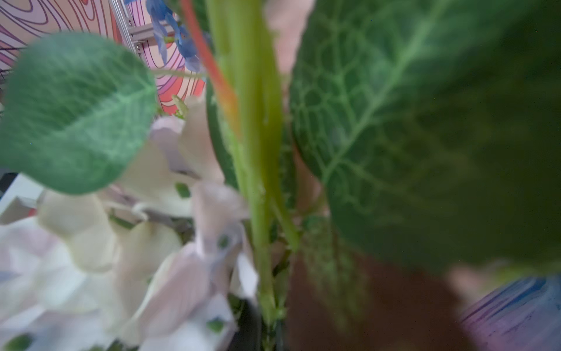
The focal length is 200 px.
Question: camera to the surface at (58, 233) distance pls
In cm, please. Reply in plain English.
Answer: Looking through the camera, the surface at (58, 233) is about 6.2 cm away.

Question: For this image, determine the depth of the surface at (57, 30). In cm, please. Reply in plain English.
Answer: The camera sees the surface at (57, 30) at a depth of 51.1 cm.

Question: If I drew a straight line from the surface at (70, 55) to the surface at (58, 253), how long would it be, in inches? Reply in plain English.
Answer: The segment joining the surface at (70, 55) and the surface at (58, 253) has a length of 2.3 in.

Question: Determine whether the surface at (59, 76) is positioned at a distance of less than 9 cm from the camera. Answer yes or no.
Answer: Yes.

